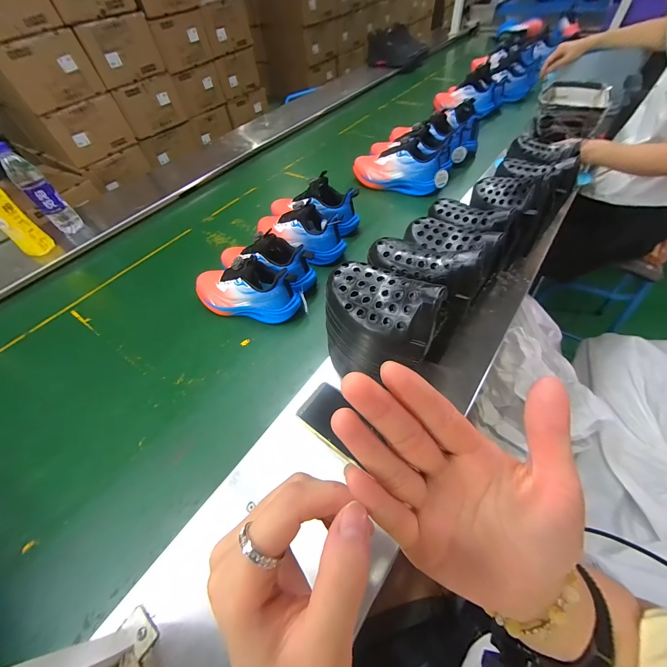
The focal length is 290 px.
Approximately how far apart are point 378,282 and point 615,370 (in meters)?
0.919

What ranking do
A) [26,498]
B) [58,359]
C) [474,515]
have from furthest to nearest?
[58,359]
[26,498]
[474,515]

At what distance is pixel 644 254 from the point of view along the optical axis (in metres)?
0.884

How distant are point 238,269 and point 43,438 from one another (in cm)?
41.2

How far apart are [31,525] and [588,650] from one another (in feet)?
2.131

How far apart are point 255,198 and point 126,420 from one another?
0.753 metres

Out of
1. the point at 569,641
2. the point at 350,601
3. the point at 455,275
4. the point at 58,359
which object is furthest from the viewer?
the point at 58,359

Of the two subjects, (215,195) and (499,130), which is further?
(499,130)

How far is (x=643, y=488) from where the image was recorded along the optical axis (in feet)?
2.309

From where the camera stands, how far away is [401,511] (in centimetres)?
13.7

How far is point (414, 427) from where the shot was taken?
13.1 centimetres

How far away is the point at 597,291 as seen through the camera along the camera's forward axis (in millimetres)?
1020

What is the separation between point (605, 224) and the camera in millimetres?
893

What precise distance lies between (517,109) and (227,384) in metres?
1.597

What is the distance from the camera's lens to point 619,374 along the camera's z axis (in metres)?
0.822

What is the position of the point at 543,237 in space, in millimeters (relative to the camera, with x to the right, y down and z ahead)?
(483, -221, 664)

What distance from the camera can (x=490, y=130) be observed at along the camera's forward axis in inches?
44.39

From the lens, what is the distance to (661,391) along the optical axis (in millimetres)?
800

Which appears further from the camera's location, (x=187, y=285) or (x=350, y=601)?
(x=187, y=285)

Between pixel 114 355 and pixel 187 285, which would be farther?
pixel 187 285

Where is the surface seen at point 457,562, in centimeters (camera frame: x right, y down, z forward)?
(6.4, 11.9, 14.9)

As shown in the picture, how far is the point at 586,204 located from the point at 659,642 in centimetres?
108.6

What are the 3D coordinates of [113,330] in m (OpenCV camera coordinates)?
(-0.504, -0.006, 0.661)
